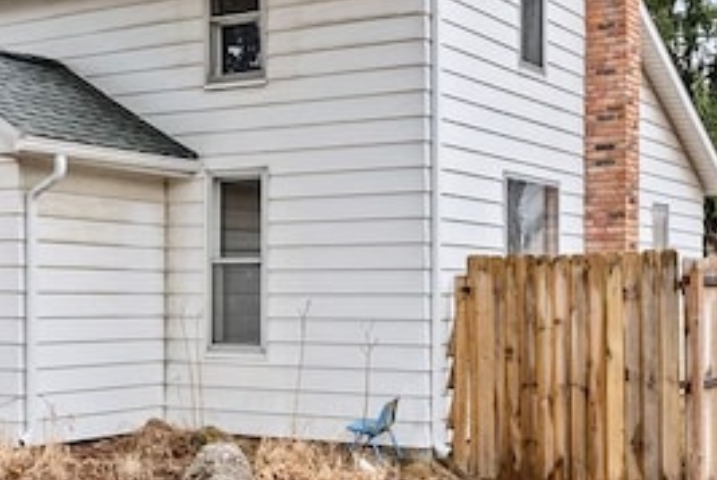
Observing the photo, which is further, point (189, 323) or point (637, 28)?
point (637, 28)

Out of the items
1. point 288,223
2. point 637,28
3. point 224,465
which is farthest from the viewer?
point 637,28

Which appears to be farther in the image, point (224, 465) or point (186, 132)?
point (186, 132)

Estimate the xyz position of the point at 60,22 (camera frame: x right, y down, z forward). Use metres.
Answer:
(-2.89, -2.10, 11.32)

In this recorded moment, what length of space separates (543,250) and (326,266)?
266cm

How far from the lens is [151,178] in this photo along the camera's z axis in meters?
10.5

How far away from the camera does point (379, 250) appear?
963 centimetres

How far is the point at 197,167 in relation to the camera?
10.5 meters

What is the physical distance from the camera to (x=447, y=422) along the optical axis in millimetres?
9551

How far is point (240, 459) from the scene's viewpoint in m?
8.57

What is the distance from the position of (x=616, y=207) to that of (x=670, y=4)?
1077 cm

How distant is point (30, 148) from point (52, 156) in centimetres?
39

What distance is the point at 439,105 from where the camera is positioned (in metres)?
9.53

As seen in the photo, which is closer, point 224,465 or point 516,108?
point 224,465

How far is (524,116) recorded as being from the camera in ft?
36.5

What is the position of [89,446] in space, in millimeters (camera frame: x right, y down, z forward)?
(-2272, 1748, 9747)

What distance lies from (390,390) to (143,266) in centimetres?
255

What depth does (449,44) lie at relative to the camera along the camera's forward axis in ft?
32.1

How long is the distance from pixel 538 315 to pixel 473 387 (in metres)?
0.81

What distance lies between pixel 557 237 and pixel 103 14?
4.90m

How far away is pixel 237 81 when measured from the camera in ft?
33.8

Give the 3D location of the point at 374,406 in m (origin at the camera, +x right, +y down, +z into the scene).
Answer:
(0.13, 1.37, 9.58)

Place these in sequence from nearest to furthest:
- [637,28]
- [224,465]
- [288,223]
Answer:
1. [224,465]
2. [288,223]
3. [637,28]
